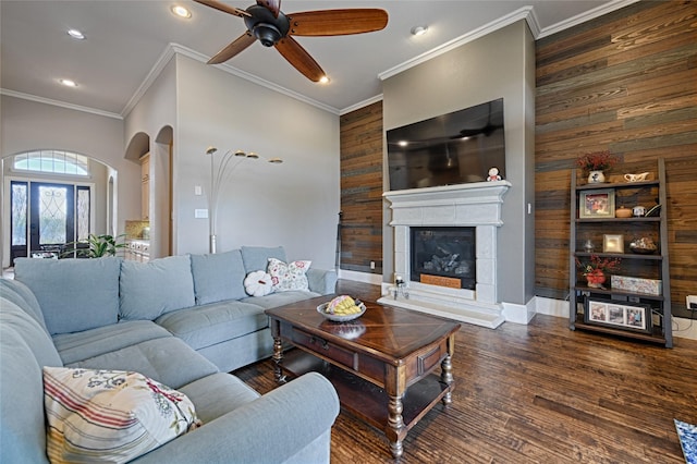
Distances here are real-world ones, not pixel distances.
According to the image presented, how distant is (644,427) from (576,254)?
73.6 inches

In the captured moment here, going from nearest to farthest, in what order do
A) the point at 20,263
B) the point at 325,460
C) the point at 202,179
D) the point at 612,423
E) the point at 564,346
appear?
the point at 325,460
the point at 612,423
the point at 20,263
the point at 564,346
the point at 202,179

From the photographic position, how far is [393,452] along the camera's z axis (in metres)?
1.38

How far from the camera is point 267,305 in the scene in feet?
8.27

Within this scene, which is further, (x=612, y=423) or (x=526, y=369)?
(x=526, y=369)

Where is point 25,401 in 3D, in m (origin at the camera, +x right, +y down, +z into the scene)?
(-0.68, 0.35, 0.61)

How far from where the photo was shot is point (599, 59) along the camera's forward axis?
3.15m

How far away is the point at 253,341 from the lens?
7.47 ft

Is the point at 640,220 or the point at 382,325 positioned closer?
the point at 382,325

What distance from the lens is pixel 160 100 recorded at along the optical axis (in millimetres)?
4055

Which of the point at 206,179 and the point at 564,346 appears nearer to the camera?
the point at 564,346

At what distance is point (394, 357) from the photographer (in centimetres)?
135

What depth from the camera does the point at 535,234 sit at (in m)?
3.55

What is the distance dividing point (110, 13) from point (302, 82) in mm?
2319

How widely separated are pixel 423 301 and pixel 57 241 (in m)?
9.81

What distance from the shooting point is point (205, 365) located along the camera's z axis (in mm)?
1460

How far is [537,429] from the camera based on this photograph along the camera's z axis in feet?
5.13

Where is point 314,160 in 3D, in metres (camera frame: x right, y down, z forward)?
(-0.63, -1.31, 5.34)

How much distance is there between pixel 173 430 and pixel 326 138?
5341 mm

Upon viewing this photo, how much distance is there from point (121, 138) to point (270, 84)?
11.8ft

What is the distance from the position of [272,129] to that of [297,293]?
116 inches

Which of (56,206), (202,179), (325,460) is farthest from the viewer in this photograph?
(56,206)

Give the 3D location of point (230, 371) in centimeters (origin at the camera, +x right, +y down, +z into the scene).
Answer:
(-90, 106, 220)
